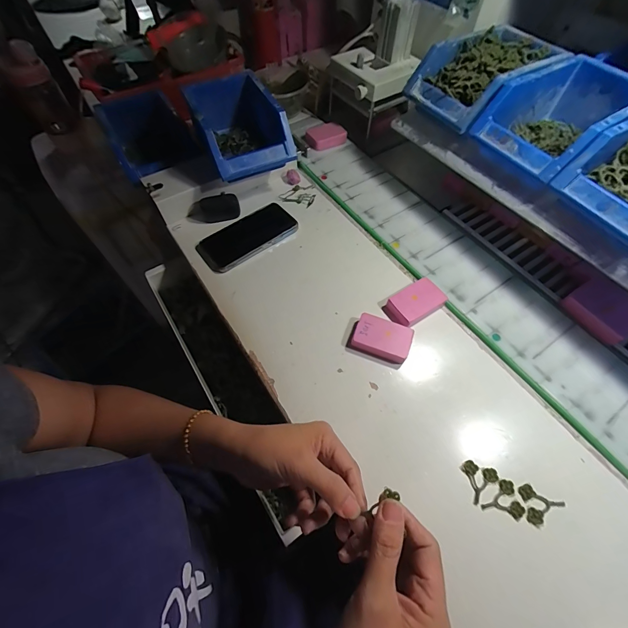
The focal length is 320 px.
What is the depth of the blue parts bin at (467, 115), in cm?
45.2
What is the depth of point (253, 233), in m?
0.489
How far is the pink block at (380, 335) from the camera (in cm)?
40.3
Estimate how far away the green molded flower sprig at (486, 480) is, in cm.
33.1
